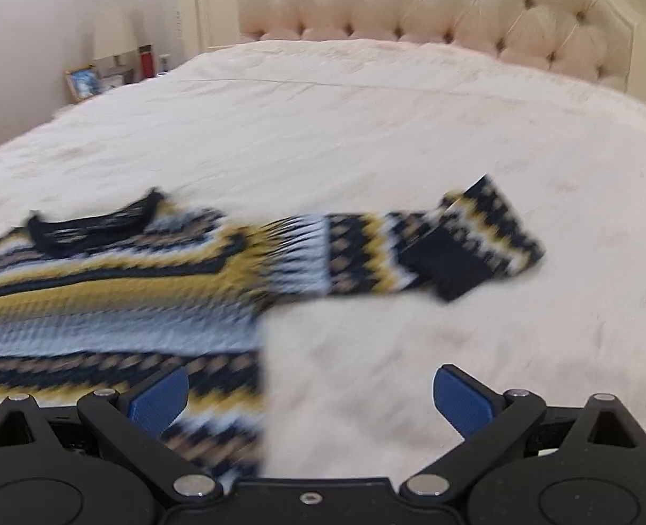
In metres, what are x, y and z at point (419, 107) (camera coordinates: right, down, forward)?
(0.162, -0.261, 0.617)

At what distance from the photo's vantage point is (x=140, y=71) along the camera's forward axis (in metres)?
1.29

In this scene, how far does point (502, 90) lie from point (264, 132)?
472 mm

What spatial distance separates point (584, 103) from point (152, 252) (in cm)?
79.4

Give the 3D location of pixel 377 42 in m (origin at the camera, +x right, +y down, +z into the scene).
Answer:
(0.134, -0.537, 0.852)

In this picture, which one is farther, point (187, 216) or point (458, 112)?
point (458, 112)

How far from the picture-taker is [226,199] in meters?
0.37

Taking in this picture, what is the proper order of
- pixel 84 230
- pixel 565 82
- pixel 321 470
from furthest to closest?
pixel 565 82 > pixel 84 230 > pixel 321 470

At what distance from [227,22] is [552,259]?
128.3 cm

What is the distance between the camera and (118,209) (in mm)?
358

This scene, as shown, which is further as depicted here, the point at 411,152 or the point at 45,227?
the point at 411,152

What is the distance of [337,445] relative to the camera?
0.17 metres

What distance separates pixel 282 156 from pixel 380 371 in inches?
12.66

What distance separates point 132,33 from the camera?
4.193 feet

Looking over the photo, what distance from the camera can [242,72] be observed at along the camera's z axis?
0.82 meters

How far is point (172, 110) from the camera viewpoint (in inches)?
26.12

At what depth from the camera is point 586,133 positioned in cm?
51.8

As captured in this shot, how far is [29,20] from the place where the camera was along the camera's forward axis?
992 millimetres

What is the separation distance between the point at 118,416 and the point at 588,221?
0.42m

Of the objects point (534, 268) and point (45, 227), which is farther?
point (45, 227)

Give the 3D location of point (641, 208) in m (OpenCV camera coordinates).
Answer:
(0.379, -0.069, 0.355)

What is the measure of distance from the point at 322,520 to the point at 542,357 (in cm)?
20.8

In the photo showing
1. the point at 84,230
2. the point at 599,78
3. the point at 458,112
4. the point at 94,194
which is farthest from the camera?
the point at 599,78
